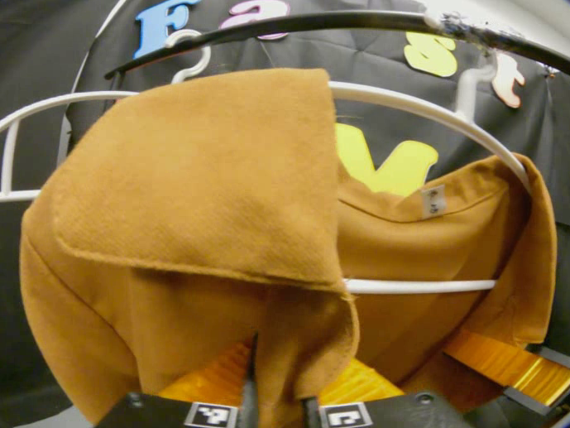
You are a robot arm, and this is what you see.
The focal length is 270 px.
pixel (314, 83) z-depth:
71 millimetres
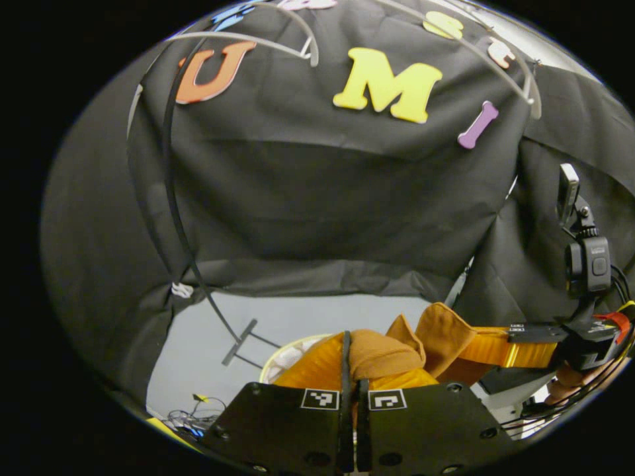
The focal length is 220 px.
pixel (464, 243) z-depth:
850 millimetres
